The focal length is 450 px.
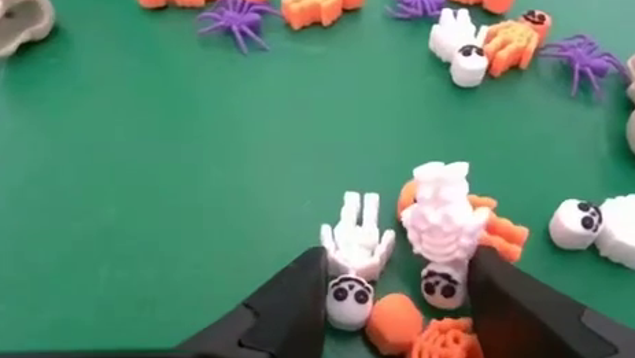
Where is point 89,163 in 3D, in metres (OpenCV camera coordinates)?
(-0.066, -0.004, 0.135)

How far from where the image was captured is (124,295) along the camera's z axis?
0.111 metres

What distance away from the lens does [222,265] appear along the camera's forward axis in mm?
115

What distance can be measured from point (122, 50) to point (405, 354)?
139 millimetres

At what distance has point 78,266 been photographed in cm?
11.6

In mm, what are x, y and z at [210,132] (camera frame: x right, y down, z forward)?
(-33, -14, 141)

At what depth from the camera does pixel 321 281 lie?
90mm

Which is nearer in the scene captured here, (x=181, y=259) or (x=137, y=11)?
(x=181, y=259)

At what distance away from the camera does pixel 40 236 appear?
12.1cm

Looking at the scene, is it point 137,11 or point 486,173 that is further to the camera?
point 137,11

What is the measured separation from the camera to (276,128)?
5.58 inches

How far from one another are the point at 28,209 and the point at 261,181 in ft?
0.204

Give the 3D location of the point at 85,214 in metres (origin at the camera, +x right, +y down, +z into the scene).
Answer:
(-0.062, 0.010, 0.125)

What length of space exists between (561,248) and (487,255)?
3.4 cm

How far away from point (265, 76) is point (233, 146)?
32 mm

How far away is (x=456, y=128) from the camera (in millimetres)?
140

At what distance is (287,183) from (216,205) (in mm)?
21

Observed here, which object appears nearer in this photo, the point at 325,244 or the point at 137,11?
the point at 325,244

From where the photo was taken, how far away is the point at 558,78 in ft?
0.502

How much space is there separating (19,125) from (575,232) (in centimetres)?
16.5

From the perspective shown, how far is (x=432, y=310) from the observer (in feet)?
0.354
